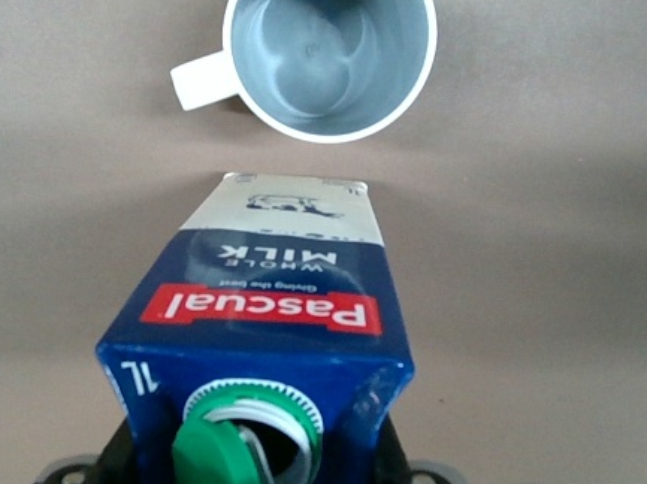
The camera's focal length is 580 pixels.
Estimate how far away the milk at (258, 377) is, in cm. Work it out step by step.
Physical span ≈ 6.5 cm
Edge pixels: (111, 380), (412, 374)
Apparent span = √((412 - 111)² + (380 - 374)²) = 301 px
Depth = focal length × physical span / apparent span = 580 × 6.5 / 301 = 12.5 cm
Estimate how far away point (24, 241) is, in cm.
33.2
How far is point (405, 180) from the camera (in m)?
0.334
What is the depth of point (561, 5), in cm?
31.5
